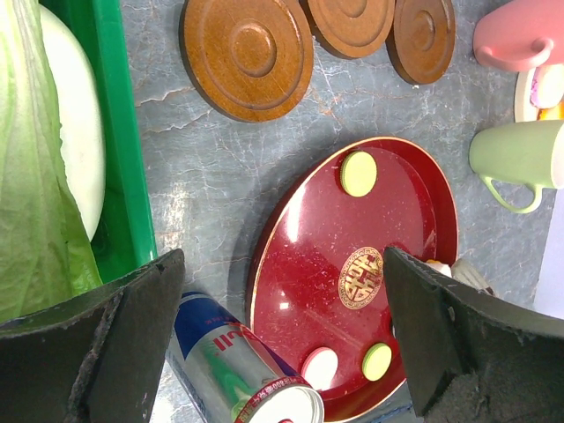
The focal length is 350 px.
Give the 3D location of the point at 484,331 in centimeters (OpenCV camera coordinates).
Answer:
(4.2, 2.5, 7.2)

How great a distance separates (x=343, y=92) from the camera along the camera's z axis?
325mm

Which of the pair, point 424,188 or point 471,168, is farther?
point 471,168

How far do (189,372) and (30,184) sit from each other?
0.465 ft

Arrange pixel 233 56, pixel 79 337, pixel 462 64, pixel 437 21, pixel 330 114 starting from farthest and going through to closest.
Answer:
pixel 462 64 → pixel 437 21 → pixel 330 114 → pixel 233 56 → pixel 79 337

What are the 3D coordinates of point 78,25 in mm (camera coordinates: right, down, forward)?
(-104, -94, 171)

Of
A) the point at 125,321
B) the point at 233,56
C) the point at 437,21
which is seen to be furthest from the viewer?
the point at 437,21

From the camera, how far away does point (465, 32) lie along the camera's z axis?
422 mm

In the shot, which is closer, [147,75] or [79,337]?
[79,337]

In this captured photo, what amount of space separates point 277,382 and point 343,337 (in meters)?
0.23

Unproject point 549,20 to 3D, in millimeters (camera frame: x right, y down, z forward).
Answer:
(274, -201, 358)

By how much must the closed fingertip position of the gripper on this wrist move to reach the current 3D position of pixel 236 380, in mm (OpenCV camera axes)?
(-23, 64, 22)

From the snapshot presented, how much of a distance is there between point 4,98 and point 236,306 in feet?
0.78

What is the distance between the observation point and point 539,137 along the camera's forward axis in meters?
0.40

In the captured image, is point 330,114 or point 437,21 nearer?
point 330,114

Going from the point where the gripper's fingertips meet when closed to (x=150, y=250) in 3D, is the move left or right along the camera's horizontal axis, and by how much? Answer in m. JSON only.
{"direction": "left", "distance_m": 0.071}

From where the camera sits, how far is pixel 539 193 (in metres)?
0.41

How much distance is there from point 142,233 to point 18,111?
97 millimetres

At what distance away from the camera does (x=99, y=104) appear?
166mm

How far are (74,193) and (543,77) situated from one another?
62.4 centimetres

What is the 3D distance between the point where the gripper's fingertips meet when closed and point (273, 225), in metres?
0.13

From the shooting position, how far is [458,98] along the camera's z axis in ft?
1.43

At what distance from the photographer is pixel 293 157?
0.30 metres

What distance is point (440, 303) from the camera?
9.3cm

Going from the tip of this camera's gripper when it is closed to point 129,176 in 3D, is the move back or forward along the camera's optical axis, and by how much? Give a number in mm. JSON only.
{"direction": "forward", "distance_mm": 24}

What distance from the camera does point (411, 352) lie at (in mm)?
116

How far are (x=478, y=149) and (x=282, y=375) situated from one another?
16.56 inches
